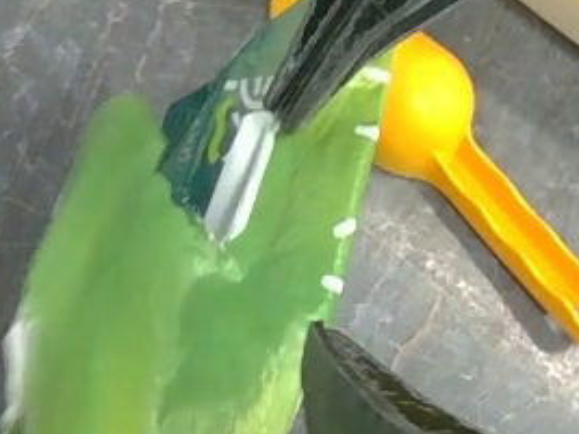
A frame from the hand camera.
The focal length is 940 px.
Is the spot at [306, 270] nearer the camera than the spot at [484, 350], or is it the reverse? The spot at [306, 270]
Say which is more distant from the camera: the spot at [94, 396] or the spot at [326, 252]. The spot at [326, 252]
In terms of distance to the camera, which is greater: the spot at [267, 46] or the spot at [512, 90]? The spot at [512, 90]
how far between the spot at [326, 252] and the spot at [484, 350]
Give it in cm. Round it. Roughly 23 cm
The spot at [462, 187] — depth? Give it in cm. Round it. Roughly 46 cm
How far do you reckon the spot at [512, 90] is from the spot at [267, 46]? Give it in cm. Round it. Roughly 23 cm
